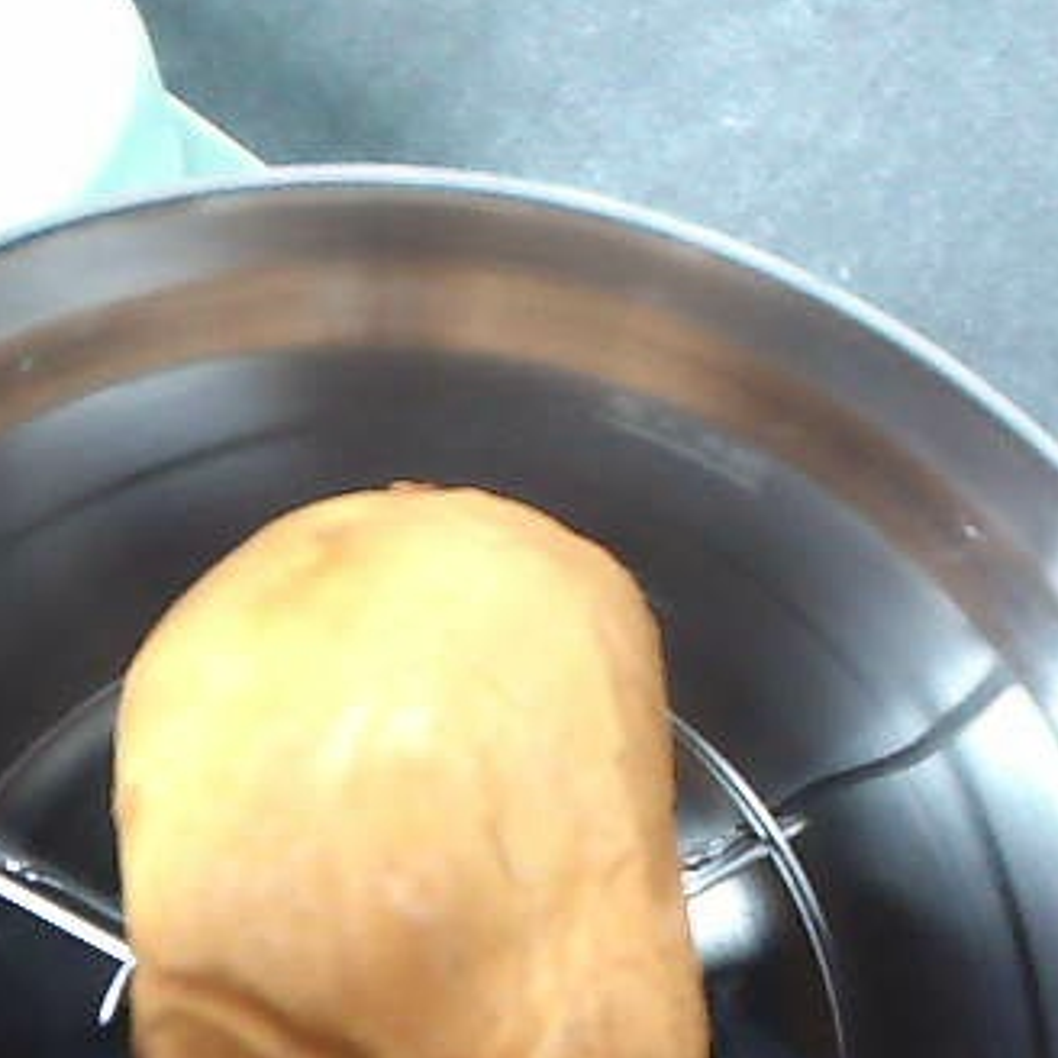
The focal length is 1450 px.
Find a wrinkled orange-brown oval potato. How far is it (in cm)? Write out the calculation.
Position in the image: (411, 1001)
Endpoints: (129, 1019), (701, 970)
Span in pixels = √((701 - 129)² + (1019 - 970)²) = 574 px
Real span ≈ 4.1 cm
Depth = focal length · real span / span in pixels = 1450 · 4.1 / 574 = 10.4 cm
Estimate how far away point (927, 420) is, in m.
0.12
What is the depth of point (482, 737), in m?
0.10
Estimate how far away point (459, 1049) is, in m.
0.10
